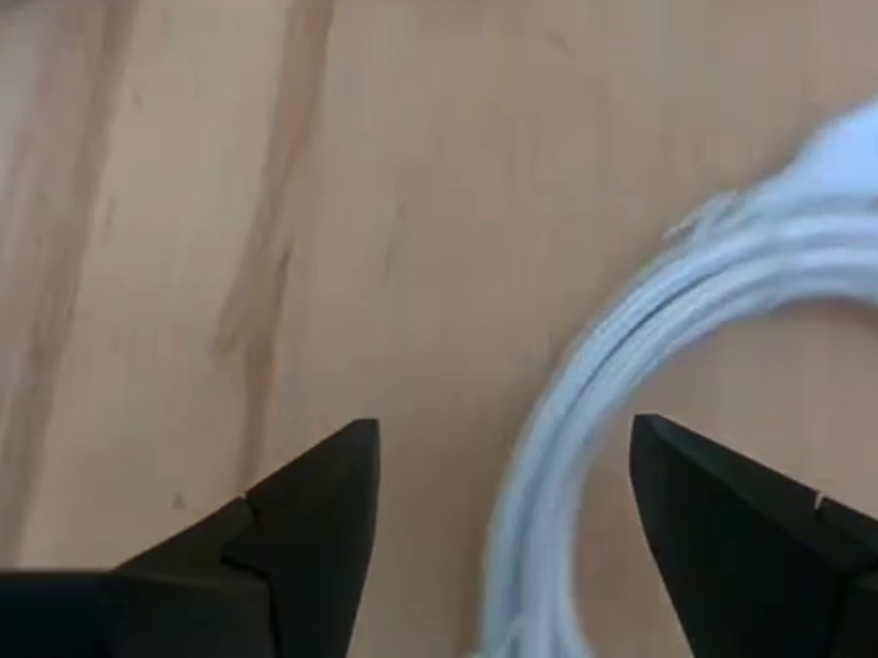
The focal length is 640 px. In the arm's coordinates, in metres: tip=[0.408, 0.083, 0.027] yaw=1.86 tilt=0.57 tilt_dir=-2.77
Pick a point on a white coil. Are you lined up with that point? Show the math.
White coil: pixel (794, 312)
Where the gripper would land: (499, 445)
Offset right in the image ≈ 0.065 m
Offset up in the image ≈ 0.029 m
Image right, in the arm's axes = (cos(yaw), sin(yaw)) = (cos(1.86), sin(1.86)) = (-0.285, 0.958)
Image up, in the arm's axes = (-sin(yaw), cos(yaw)) = (-0.958, -0.285)
Move = offset right × image right + offset up × image up = 0.065 × (-0.285, 0.958) + 0.029 × (-0.958, -0.285) = (-0.046, 0.054) m
New position = tip + move = (0.408, 0.083) + (-0.046, 0.054) = (0.362, 0.137) m
Length of the move = √((-0.046)² + 0.054²) = 0.071 m
Lined up (within 0.02 m)? 0.071 ≥ 0.02, so no
